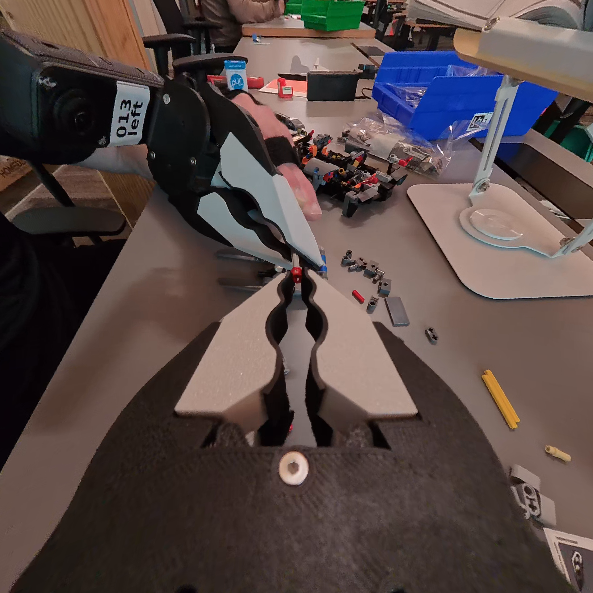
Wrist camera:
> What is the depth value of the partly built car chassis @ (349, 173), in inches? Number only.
14.6
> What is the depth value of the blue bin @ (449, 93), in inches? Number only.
17.0
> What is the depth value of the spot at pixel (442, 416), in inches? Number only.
2.5
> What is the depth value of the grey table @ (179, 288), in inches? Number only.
10.3
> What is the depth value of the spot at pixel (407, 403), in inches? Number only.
2.6
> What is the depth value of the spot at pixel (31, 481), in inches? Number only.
6.3
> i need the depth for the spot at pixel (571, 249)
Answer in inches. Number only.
10.7
